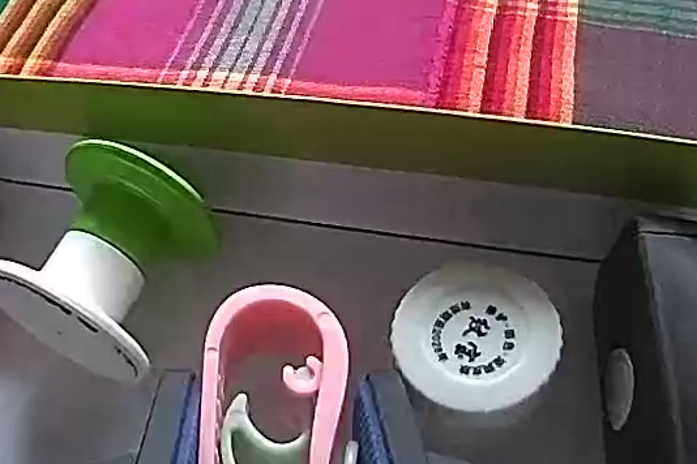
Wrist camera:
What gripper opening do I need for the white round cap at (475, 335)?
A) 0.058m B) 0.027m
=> B) 0.027m
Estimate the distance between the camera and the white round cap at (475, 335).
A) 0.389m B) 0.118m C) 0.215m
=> B) 0.118m
